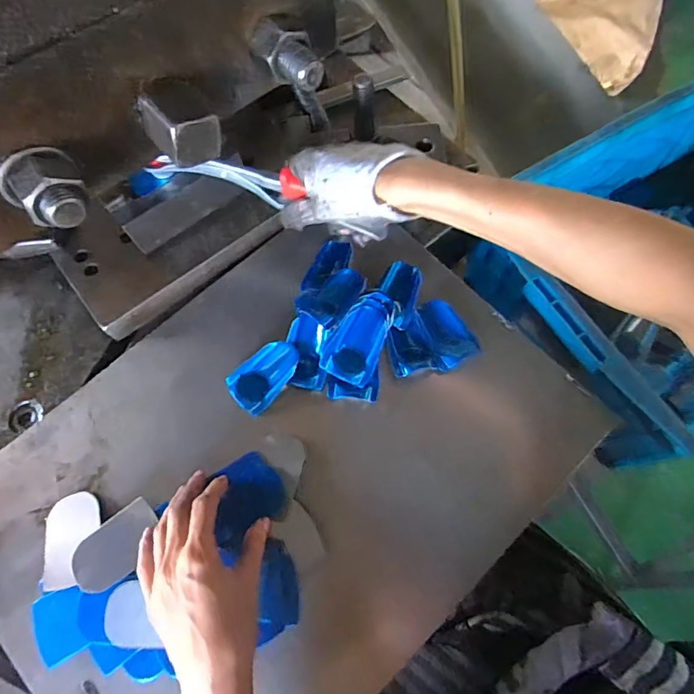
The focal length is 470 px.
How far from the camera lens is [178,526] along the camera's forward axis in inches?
12.98

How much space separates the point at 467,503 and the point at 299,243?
11.68 inches

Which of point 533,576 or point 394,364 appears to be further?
point 533,576

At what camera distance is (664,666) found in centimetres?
23.4

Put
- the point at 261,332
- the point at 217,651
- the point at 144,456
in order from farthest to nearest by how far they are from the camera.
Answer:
the point at 261,332
the point at 144,456
the point at 217,651

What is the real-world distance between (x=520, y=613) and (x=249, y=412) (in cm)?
33.3

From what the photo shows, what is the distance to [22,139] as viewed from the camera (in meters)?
0.23

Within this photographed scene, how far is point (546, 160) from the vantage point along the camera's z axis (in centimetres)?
51.3

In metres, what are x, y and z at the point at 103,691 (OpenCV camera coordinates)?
(-0.177, 0.250, 0.348)

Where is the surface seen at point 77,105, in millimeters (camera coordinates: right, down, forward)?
(-132, -119, 230)

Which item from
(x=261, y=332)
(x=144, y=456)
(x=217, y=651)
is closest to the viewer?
(x=217, y=651)

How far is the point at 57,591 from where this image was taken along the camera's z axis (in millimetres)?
360

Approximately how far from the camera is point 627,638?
0.26 m

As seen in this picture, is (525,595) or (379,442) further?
(525,595)

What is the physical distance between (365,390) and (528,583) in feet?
0.89

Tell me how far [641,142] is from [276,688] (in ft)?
2.28

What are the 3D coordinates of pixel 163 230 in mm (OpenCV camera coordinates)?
(-167, -107, 426)

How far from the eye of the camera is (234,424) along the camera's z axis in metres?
0.40

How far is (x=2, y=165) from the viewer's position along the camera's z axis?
22.6cm

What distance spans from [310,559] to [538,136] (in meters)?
1.32

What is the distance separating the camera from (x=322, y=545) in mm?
372
